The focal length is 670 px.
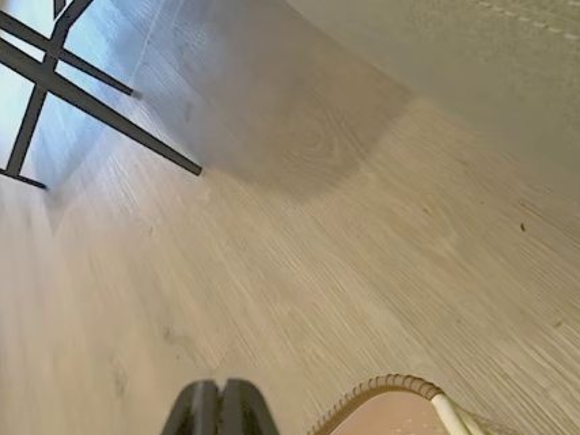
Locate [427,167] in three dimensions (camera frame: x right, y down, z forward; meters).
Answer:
(0.138, -0.049, 0.718)

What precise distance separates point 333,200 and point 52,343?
0.948 meters

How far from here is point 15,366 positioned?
166.7 cm

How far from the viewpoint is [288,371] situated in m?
0.785

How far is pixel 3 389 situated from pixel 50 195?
1.797 ft

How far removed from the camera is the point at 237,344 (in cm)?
88.8

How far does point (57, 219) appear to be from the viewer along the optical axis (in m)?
1.726

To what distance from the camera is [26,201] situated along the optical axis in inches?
80.43

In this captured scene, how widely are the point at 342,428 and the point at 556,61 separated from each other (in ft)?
1.126

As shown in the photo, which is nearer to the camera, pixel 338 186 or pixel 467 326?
pixel 467 326

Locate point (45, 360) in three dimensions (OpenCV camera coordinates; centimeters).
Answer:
(-56.5, 32.9, 148.3)

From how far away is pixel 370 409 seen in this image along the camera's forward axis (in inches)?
19.22

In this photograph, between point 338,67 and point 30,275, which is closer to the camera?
point 338,67

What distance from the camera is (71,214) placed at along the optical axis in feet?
5.386

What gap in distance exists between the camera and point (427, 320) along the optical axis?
25.59 inches

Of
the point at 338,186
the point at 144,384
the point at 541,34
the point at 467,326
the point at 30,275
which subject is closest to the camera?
the point at 541,34

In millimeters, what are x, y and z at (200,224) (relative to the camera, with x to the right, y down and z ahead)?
(-145, 12, 1080)

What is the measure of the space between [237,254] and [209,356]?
0.494ft

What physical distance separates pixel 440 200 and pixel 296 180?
25.6 cm

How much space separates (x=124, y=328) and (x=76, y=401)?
211 mm

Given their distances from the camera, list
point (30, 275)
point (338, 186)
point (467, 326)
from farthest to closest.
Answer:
point (30, 275) → point (338, 186) → point (467, 326)

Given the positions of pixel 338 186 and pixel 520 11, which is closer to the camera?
pixel 520 11

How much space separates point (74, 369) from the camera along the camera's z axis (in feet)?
4.376
